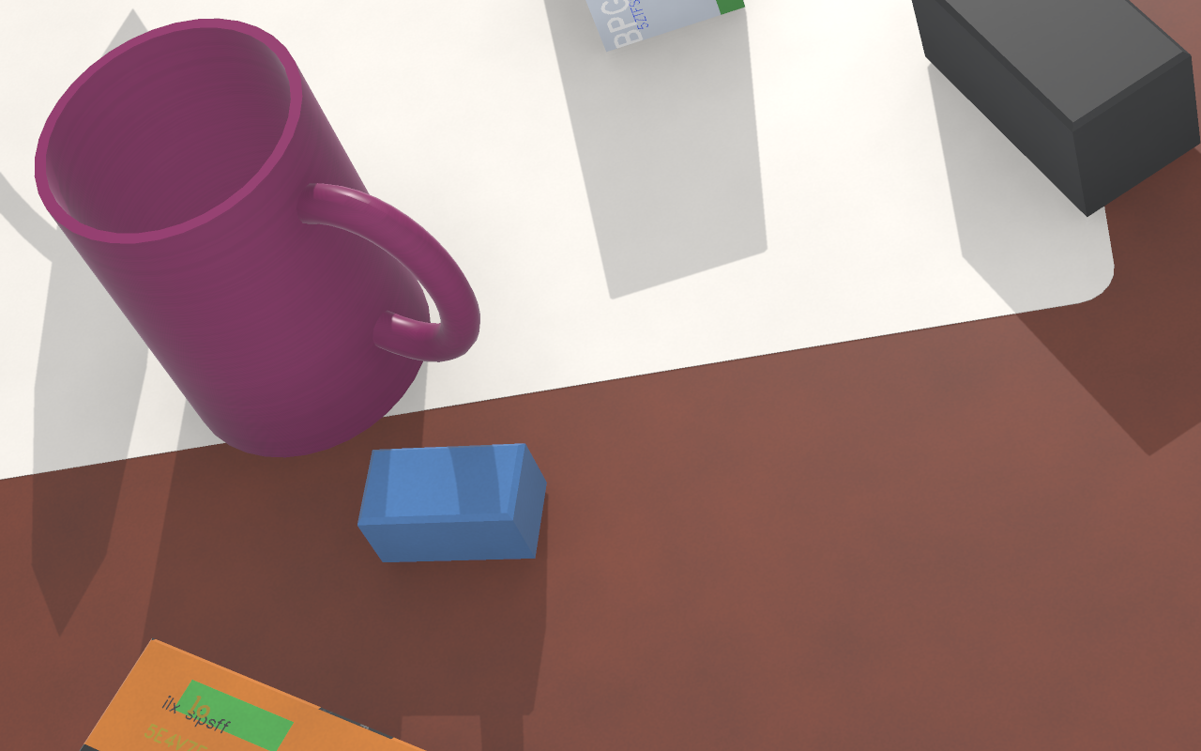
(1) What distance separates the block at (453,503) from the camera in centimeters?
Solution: Estimated at 59.0 cm.
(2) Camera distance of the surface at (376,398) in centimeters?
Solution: Roughly 63.3 cm.
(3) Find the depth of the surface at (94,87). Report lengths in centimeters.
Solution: Its depth is about 60.3 cm.
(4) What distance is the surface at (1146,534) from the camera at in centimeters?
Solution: That's 55.9 cm.
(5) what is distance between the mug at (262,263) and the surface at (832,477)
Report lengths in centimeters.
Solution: roughly 14.9 cm
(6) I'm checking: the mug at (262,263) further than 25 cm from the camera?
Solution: Yes.
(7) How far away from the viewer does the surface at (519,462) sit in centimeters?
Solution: It's about 59.3 cm away.
